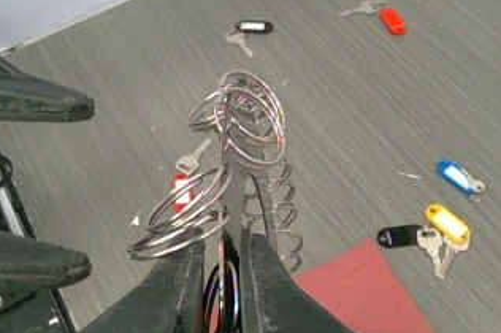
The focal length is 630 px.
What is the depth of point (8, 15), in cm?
84.9
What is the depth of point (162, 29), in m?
0.812
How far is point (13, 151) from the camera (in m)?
0.722
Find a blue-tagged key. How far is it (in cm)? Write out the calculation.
Position in the image: (449, 168)
Edge pixels: (438, 162), (481, 194)
Apparent span = sqrt((481 - 438)^2 + (194 - 162)^2) = 54 px
Real span ≈ 5.4 cm
Distance = focal length * real span / apparent span = 630 * 5.4 / 54 = 63.0 cm
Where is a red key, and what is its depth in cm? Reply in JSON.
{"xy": [392, 19], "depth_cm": 78.0}
